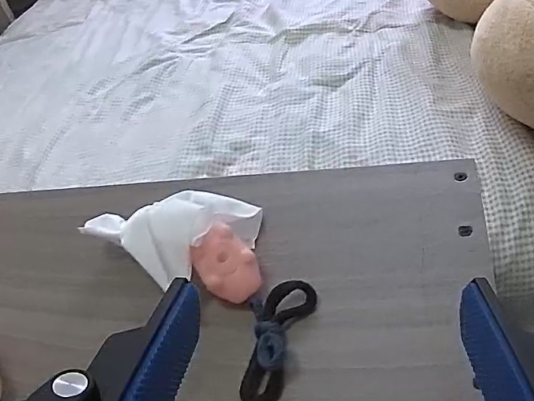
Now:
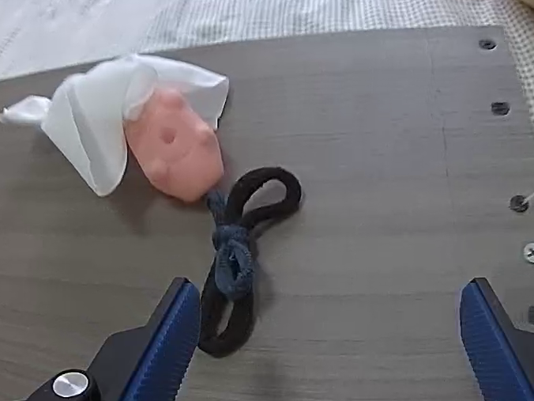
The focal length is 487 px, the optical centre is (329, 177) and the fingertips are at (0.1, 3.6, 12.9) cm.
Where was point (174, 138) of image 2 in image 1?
[226, 259]
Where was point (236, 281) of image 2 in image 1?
[272, 359]
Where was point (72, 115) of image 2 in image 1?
[150, 239]
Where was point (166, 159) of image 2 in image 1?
[220, 274]
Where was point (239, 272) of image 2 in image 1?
[274, 353]
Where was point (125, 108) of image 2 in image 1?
[192, 238]
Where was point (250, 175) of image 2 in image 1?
[280, 286]
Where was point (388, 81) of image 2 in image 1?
[383, 210]
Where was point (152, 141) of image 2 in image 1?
[210, 261]
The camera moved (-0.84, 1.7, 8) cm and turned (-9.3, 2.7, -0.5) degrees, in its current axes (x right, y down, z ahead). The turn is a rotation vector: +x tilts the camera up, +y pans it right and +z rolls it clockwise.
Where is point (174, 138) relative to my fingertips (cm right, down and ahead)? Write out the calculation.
Same point in image 1: (226, 259)
Lens distortion: too large to triangulate
Depth: about 18.6 cm
Right of the camera: about -6.2 cm
Down from the camera: about -1.6 cm
From the fingertips = (right, down, depth) - fingertips = (-6.2, -1.6, 18.6) - (0.1, 3.6, 12.9) = (-6.3, -5.2, 5.7) cm
If I closed now, would that point be between the fingertips? no
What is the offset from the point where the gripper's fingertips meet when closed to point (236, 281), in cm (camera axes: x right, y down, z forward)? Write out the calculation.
Same point in image 1: (272, 359)
Lens distortion: small
With the camera's turn undone = (272, 359) rotated by (9.3, -2.7, 0.5) degrees = (250, 274)
Disparity in x = 250 - 236 = 14 px
Pixels from centre = 250 - 329 = -79 px
Depth = (focal length * move right - pixels from centre * move ahead) / disparity = (487 * (-0.84) - (-79) * 8) / 14 = (-409.08 - (-632)) / 14 = 222.92 / 14 = 15.9 cm
Right of the camera = (x - centre x) * depth / focal length = (236 - 329) * 15.9 / 487 = -3.0 cm
Down from the camera = (y - centre y) * depth / focal length = (281 - 177) * 15.9 / 487 = 3.4 cm
From the fingertips = (right, down, depth) - fingertips = (-3.0, 3.4, 15.9) - (0.1, 3.6, 12.9) = (-3.1, -0.2, 3.0) cm
If I closed now, would that point be between the fingertips? no
